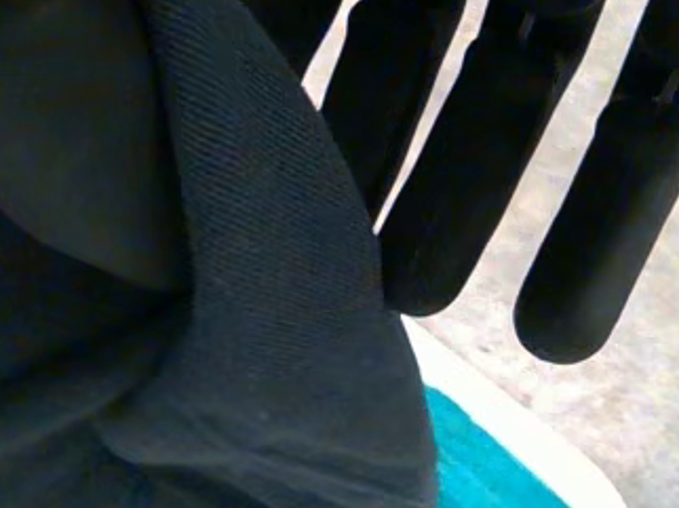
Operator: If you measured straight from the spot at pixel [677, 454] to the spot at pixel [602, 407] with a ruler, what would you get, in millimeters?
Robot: Around 70 millimeters.
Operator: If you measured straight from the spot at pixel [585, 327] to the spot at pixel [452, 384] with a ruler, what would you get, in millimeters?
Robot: Around 503 millimeters.
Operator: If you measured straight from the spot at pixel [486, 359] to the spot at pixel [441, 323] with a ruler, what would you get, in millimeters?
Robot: Around 46 millimeters.
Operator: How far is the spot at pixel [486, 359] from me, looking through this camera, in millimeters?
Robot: About 678 millimeters from the camera.
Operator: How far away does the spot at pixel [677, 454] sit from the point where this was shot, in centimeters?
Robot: About 65.9 centimeters from the camera.
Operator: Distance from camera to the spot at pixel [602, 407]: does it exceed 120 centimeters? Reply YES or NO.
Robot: NO
